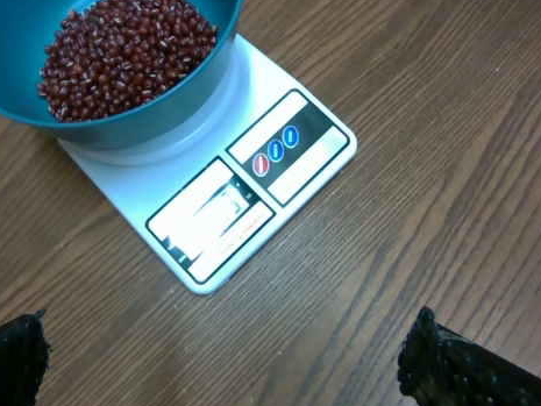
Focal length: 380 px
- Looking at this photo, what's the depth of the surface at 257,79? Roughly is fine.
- 27 cm or so.
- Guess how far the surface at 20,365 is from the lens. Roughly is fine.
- About 8 cm from the camera.
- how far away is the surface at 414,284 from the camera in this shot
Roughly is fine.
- Its depth is about 25 cm.
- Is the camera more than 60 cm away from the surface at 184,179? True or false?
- false
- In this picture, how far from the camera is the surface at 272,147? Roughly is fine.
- Close to 26 cm.
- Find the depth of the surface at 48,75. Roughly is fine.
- 24 cm or so.
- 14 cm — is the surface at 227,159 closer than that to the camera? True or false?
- false
